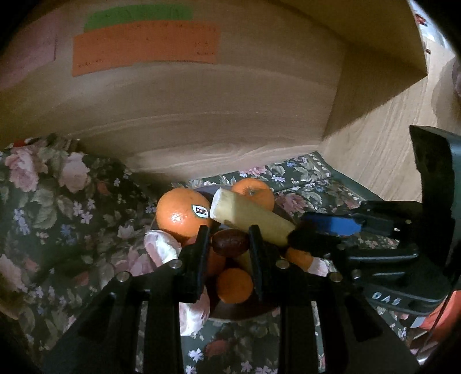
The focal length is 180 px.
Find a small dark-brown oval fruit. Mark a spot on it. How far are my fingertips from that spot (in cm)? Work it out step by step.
Where the fingertips would meet: pixel (229, 232), depth ≈ 13.1 cm
Small dark-brown oval fruit: pixel (230, 242), depth ≈ 11.1 cm
Forward = object depth − fingertip depth = 11.1 − 13.1 = -2.0 cm
Right of the fingertips ≈ 0.1 cm
Down from the fingertips ≈ 0.2 cm
Total distance = √(forward² + right² + down²) = √((-2.0)² + 0.1² + 0.2²) = 2.0 cm
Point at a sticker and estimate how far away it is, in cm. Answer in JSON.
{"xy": [200, 211], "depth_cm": 18.1}
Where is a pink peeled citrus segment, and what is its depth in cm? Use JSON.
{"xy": [160, 249], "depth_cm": 13.8}
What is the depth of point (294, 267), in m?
0.07
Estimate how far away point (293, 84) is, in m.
0.28
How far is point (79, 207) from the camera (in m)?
0.14
